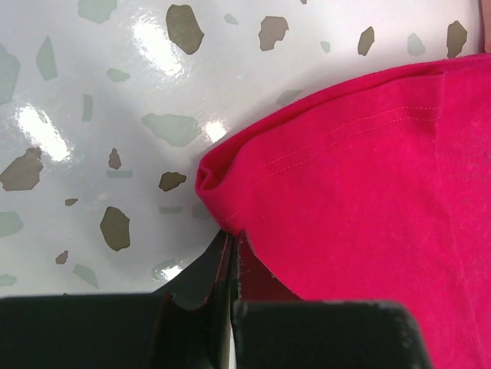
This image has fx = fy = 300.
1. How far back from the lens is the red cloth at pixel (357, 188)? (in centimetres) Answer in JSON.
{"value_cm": 16.4}
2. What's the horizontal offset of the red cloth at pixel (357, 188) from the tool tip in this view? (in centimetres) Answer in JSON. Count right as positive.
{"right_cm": 6.7}
